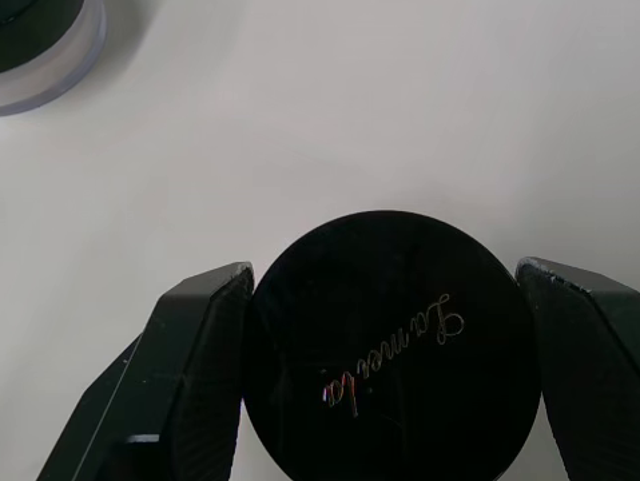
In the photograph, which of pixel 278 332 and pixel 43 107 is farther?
pixel 43 107

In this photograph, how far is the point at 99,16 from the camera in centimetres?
14.0

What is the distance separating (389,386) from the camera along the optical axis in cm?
7.8

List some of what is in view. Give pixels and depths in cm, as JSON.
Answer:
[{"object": "black round compact", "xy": [392, 385], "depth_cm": 7.8}]

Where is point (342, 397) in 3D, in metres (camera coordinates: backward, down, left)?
(-0.078, 0.023, -0.003)

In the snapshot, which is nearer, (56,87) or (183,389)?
(183,389)

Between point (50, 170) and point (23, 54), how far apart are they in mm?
28

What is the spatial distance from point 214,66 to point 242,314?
88 mm

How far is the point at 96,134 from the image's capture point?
138mm

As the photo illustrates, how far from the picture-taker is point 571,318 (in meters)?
0.07

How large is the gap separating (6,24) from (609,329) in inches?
5.17

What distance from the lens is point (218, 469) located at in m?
0.07

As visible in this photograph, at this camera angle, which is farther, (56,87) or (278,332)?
(56,87)

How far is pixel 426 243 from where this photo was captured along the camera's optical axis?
3.32 inches

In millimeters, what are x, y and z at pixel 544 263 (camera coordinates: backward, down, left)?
(-88, 4, -38)

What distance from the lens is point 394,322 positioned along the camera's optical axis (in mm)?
80

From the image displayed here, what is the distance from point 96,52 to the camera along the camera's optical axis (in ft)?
0.47

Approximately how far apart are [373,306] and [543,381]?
30 mm
